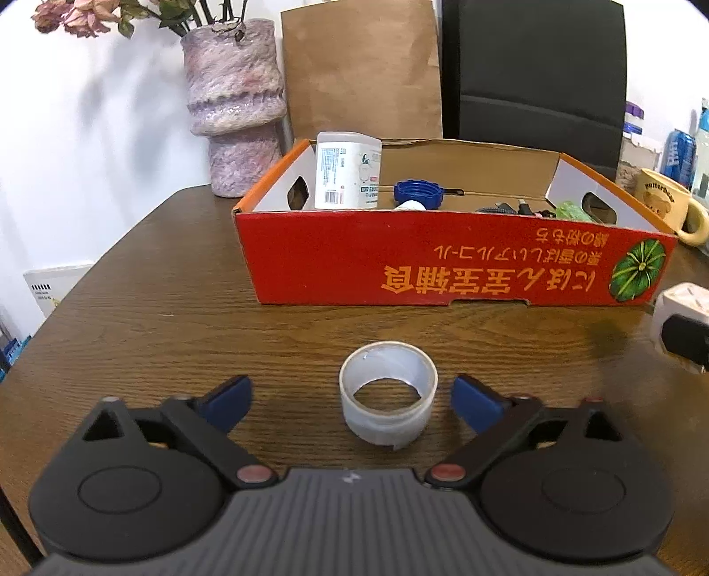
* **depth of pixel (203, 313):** 22.6 centimetres
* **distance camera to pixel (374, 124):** 38.3 centimetres
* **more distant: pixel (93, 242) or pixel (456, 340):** pixel (93, 242)
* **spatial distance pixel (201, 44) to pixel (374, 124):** 24.4 centimetres
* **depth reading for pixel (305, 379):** 17.5 centimetres
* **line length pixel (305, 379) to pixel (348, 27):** 41.5 centimetres
